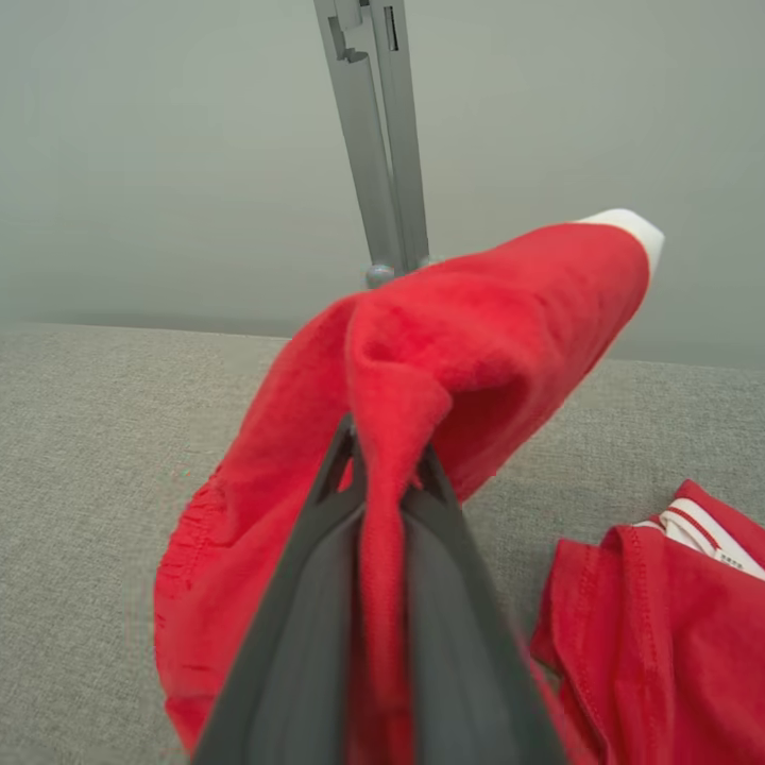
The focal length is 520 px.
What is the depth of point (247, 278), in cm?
66.4
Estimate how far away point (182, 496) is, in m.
0.287
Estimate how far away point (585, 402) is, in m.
0.300
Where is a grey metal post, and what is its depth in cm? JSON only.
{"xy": [376, 139], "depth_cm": 48.9}
